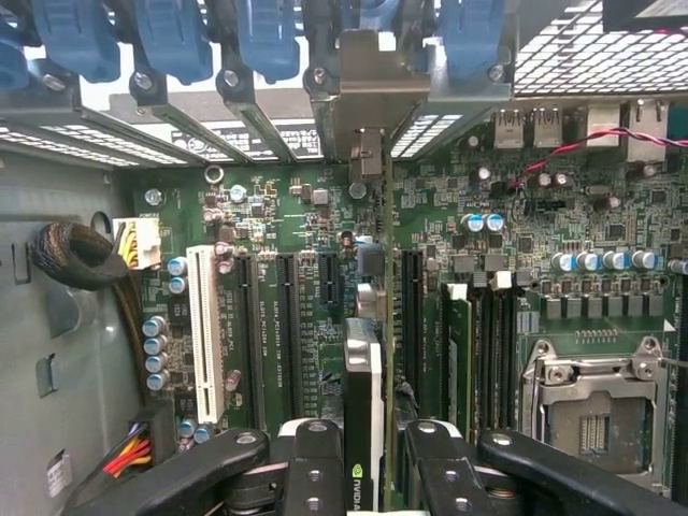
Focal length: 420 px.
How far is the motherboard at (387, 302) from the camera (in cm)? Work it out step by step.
Actual size ≈ 27.3 cm
Opposite edges: (142, 286), (676, 323)
Size in the image = √((676 − 142)² + (323 − 286)²) = 535 px
Distance from the camera = focal length × actual size / size in the image = 420 × 27.3 / 535 = 21.4 cm
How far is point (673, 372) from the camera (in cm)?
21.7
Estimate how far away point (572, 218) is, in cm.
21.0
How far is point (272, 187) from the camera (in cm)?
20.7
